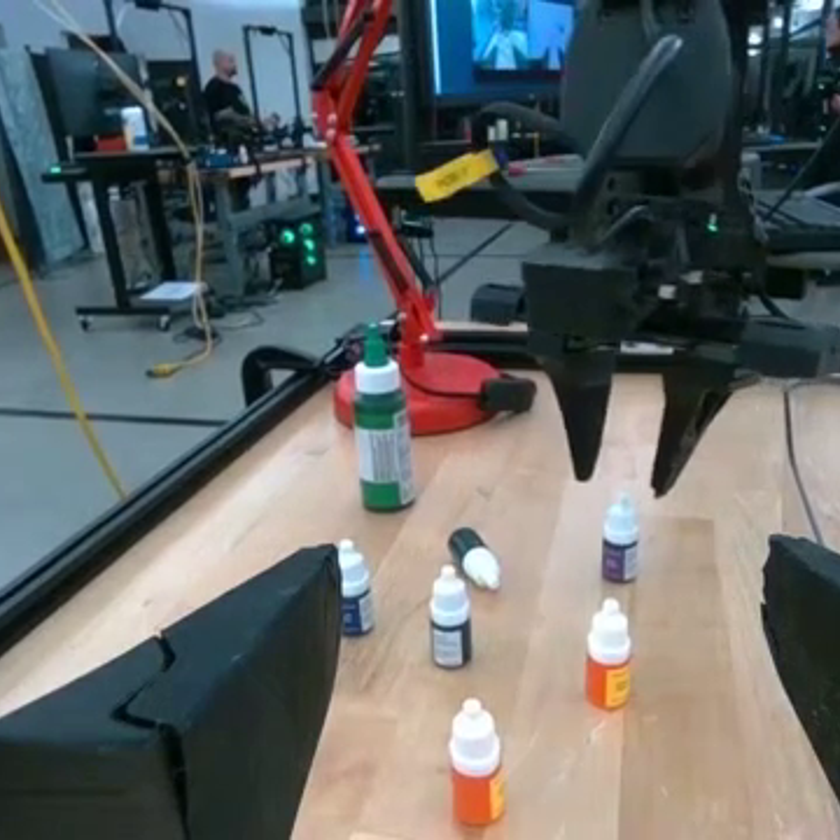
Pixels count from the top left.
Prompt: How far left or right should I steer the arm to line up with the food coloring bottles at column 472, row 764 (cm)?
Response: 1.2 centimetres left

Prompt: How far is the food coloring bottles at column 472, row 764 in front of your fingers, counting only the direction they point (cm)?
Response: 10.5 centimetres

